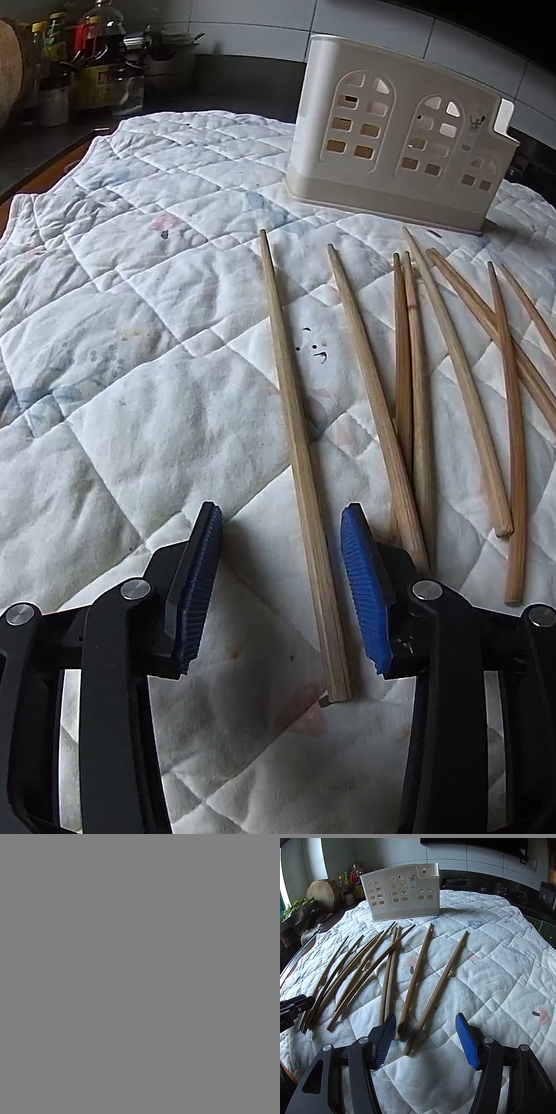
* **distance from camera to the cloth at pixel column 510, row 976:** 0.158 metres
* **measured depth of the stove at pixel column 457, row 882:** 0.669 metres
* **closer: the holder at pixel column 400, row 893 or the chopsticks at pixel column 374, row 965:** the chopsticks
* **camera range gap the spot at pixel column 504, row 884 over the spot at pixel column 462, row 964:** 0.548 metres
